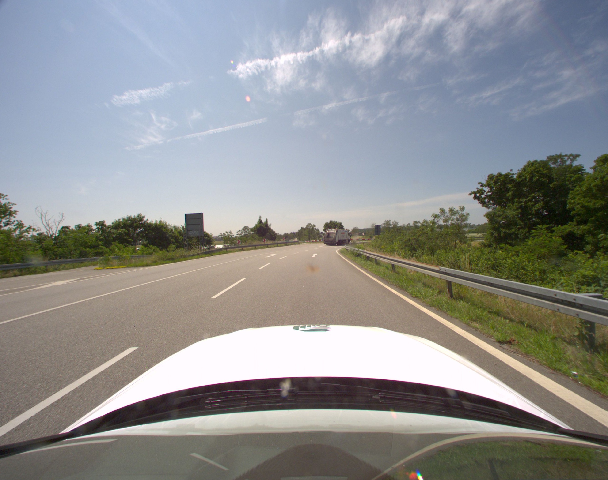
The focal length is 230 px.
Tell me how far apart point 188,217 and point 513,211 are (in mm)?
40623

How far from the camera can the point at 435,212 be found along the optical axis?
57.0 ft

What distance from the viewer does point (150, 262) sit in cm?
1550

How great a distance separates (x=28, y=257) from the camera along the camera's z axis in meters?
15.5

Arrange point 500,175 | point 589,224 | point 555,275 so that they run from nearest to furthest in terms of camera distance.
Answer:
point 555,275 < point 589,224 < point 500,175

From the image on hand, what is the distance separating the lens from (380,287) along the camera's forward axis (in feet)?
23.3

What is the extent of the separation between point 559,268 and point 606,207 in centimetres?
2424

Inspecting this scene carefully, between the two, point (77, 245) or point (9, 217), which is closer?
point (9, 217)

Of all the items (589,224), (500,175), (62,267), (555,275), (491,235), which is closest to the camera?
(555,275)

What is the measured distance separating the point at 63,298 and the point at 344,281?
333 inches

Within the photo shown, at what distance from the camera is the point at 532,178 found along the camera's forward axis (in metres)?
33.2

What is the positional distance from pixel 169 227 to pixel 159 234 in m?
4.81

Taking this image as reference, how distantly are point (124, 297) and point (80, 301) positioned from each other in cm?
88

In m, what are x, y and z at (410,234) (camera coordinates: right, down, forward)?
(7.72, -0.33, 17.16)

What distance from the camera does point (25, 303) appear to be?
5.89 metres

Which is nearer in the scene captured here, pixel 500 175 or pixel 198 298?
pixel 198 298

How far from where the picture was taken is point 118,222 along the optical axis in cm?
3410

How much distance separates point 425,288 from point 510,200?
46964mm

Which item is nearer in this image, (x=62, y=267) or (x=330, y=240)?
(x=62, y=267)

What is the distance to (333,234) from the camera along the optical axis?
48.0 metres

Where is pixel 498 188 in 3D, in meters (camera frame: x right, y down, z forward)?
(30.58, -7.90, 36.53)

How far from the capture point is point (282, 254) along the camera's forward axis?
23.6m

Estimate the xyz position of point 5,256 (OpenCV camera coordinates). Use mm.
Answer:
(-19894, 1194, 14932)
